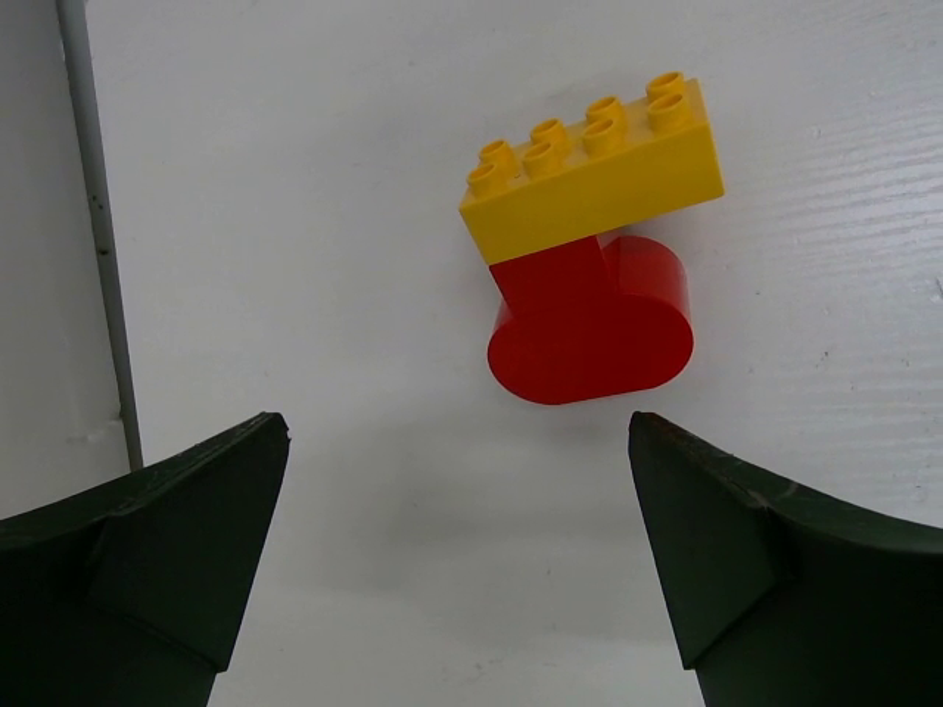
Question: Is the red block at pixel (590, 326) to the right of the gripper?
Answer: Yes.

Question: To open up space between the gripper and the yellow brick at pixel (597, 177), which way should the gripper move sideways?
Answer: left

Question: Would a 2.3 inches forward shift leave the gripper's fingertips short of the yellow brick at pixel (597, 177)?
Answer: No.

